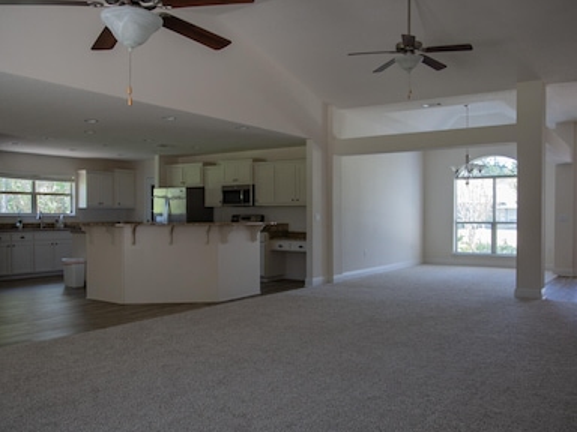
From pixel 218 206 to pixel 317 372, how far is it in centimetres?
678

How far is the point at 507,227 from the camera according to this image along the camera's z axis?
471 inches

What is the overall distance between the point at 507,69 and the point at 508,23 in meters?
1.08

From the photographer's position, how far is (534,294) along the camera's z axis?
724 cm

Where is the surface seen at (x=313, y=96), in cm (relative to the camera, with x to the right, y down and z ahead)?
(40, -193, 866)

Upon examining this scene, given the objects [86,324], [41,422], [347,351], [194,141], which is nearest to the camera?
[41,422]

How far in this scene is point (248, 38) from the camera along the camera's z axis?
285 inches

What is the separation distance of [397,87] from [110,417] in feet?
20.9

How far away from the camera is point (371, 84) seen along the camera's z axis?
7951 mm

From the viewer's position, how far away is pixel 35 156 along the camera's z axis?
415 inches

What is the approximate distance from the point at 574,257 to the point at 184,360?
896 cm

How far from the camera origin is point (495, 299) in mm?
7221

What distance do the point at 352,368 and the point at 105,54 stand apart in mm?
3884

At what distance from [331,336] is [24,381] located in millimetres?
2627

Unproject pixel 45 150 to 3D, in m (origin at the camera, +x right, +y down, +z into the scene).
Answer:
(-4.65, -1.24, 10.07)

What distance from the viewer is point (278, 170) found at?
9.59 metres

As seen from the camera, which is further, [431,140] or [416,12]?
[431,140]

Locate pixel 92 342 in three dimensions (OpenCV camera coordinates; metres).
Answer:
(-1.77, 1.15, 4.70)

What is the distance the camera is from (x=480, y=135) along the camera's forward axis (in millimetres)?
7611

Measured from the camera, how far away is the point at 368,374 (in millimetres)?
3793

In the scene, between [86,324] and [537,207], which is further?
[537,207]

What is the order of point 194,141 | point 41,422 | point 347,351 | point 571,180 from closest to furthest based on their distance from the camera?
point 41,422 < point 347,351 < point 194,141 < point 571,180
